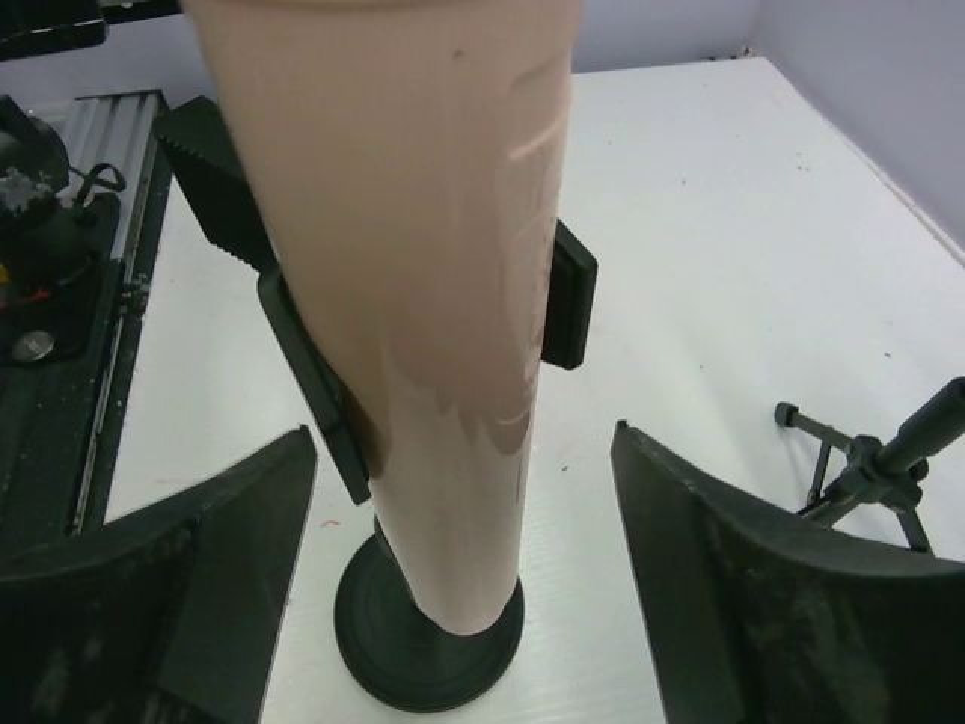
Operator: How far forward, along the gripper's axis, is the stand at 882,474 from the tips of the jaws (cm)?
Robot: Close to 6.4 cm.
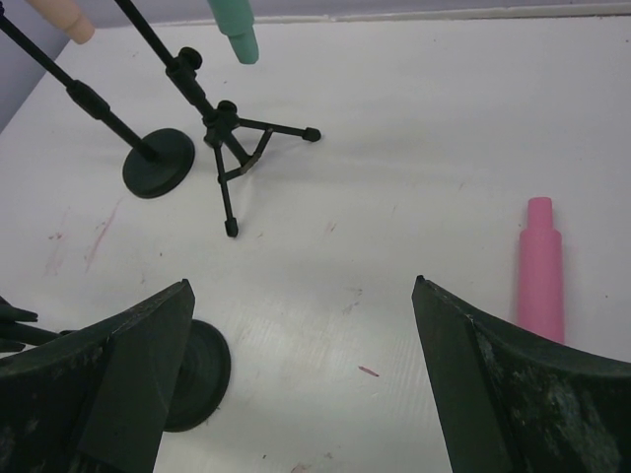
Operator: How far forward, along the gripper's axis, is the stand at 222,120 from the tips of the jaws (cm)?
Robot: Close to 27.2 cm.
